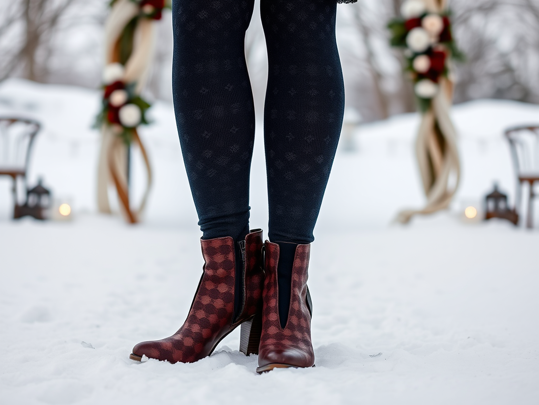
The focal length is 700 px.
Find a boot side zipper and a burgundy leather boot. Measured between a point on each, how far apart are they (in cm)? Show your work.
Boot side zipper: at (243, 278), depth ≈ 97.2 cm
Burgundy leather boot: at (217, 305), depth ≈ 95.2 cm
Difference in the image plane ≈ 4.9 cm
Depth difference = 97.2 - 95.2 = 2.0 cm
Distance = √(difference in the image plane² + depth difference²) = √(4.9² + 2.0²) = 5.3 cm
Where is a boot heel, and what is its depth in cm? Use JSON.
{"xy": [250, 335], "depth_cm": 100.2}
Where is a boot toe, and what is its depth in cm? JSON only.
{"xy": [286, 357], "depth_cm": 87.9}
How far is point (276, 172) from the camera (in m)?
0.959
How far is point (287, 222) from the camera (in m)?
0.957
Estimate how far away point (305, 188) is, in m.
0.950
